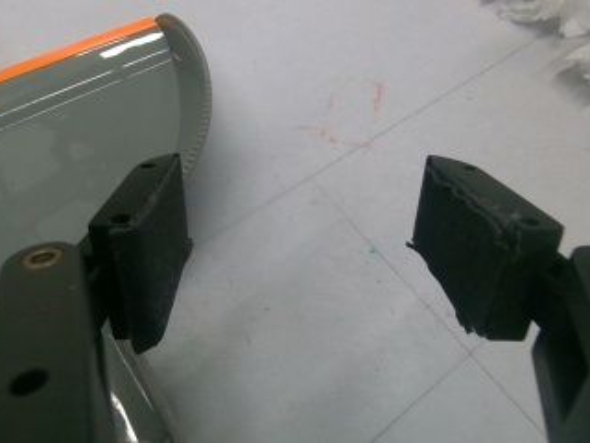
- Find the distance between the spot at pixel column 266, row 104 and the camera.
1. 4 centimeters
2. 20 centimeters
3. 41 centimeters
4. 9 centimeters
- 2
- What depth would a depth sensor at the camera report for the spot at pixel column 347, row 17?
1. 15 centimeters
2. 23 centimeters
3. 34 centimeters
4. 10 centimeters
- 2
- In terms of depth, which comes first from the camera: the spot at pixel column 181, row 375 or the spot at pixel column 52, row 294?
1. the spot at pixel column 52, row 294
2. the spot at pixel column 181, row 375
- 1
